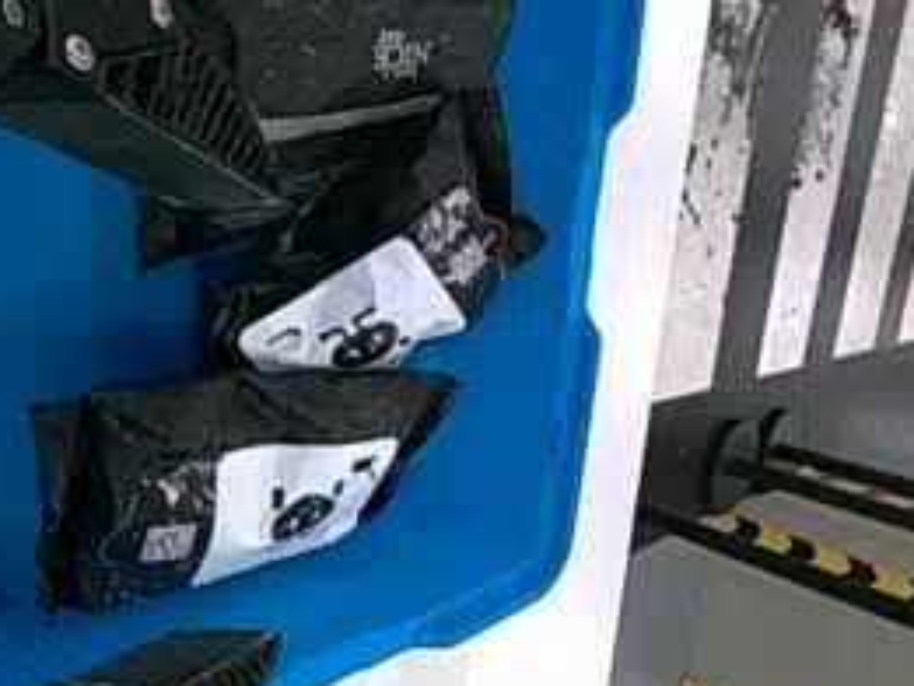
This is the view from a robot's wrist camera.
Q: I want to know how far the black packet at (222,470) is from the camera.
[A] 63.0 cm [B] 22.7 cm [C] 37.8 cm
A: [B] 22.7 cm
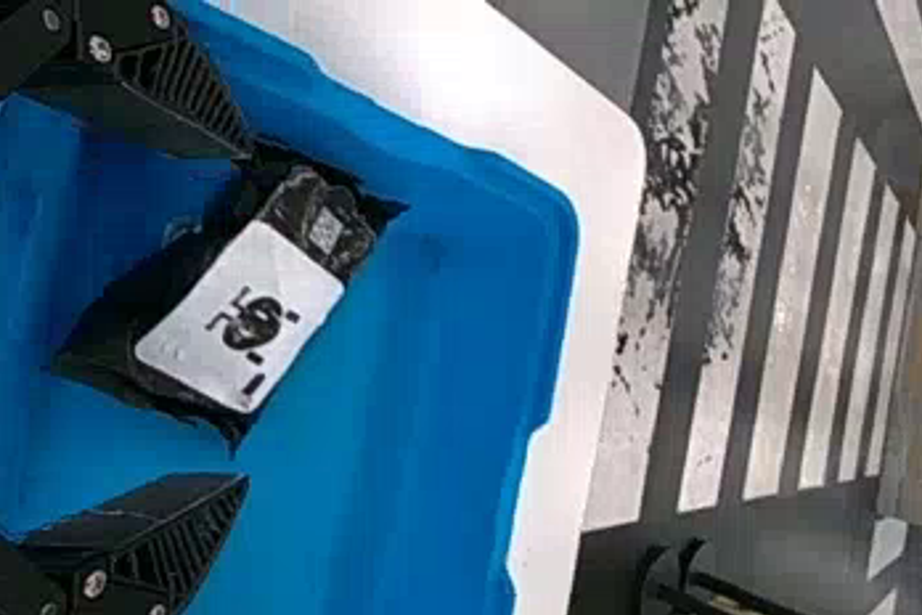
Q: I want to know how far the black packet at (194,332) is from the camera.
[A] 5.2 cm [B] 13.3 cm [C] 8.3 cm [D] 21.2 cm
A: [D] 21.2 cm
